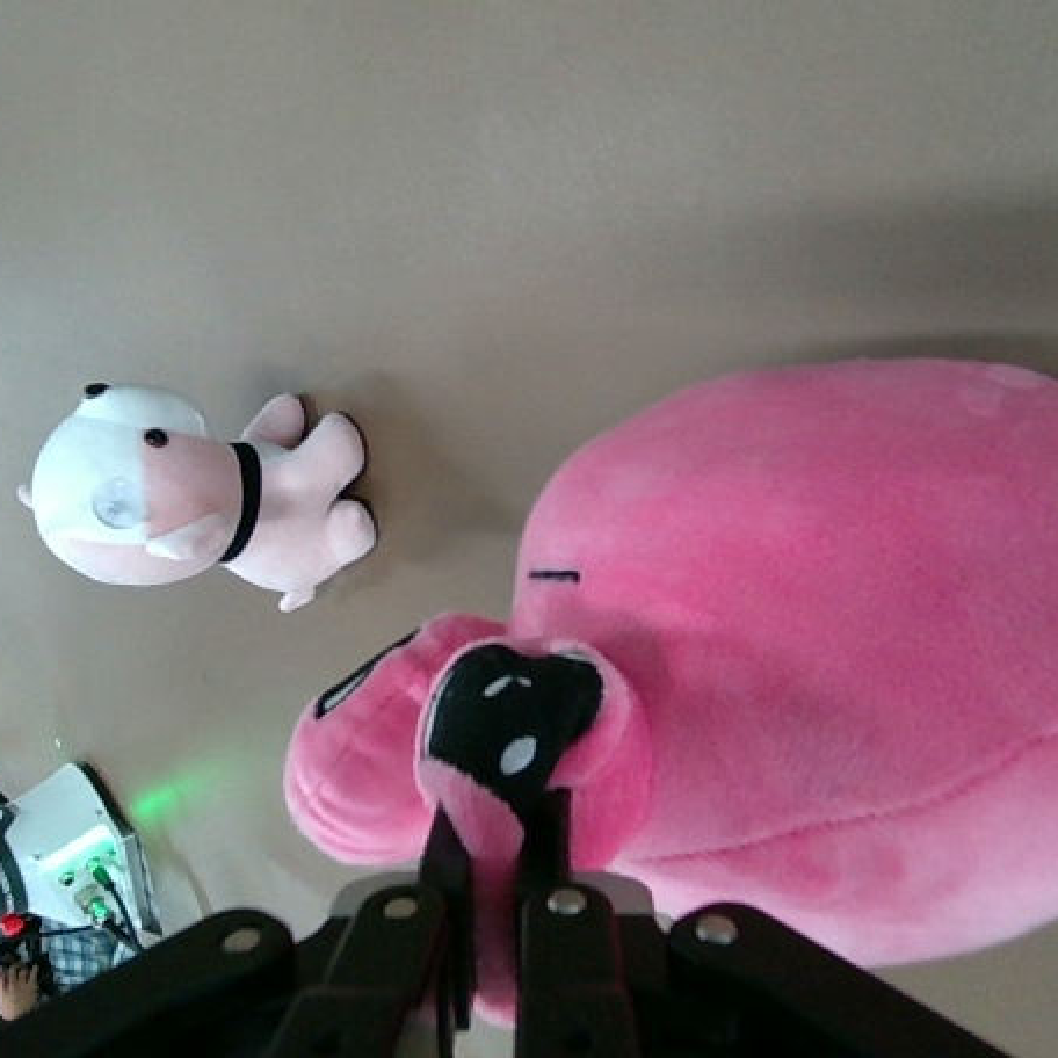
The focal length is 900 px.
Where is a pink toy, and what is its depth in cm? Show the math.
Pixel: (138, 499)
Endpoints: (38, 463), (370, 516)
Size in the image = √((370 - 38)² + (516 - 463)²) = 336 px
True size ≈ 18.3 cm
Distance = focal length × true size / size in the image = 900 × 18.3 / 336 = 49.0 cm
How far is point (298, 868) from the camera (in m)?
0.813
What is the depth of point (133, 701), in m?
0.970
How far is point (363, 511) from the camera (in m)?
0.562
